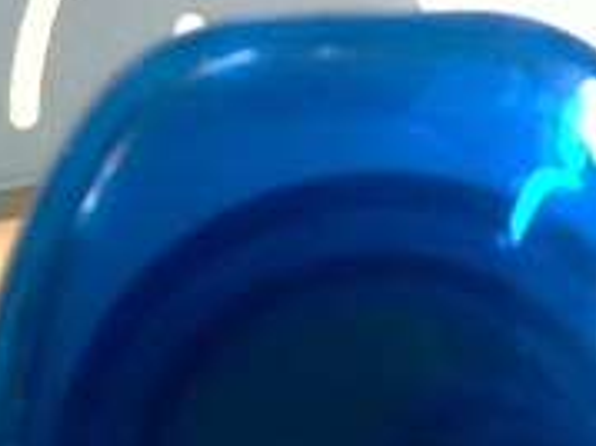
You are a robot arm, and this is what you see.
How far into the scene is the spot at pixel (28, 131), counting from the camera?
About 185 mm from the camera.
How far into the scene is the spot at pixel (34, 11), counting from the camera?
About 189 mm from the camera.
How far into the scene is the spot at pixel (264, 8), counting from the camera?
About 202 mm from the camera.
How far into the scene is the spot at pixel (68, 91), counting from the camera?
About 189 mm from the camera.
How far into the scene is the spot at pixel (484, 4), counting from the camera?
About 218 mm from the camera.
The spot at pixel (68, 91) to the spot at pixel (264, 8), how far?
Straight line: 58 mm.
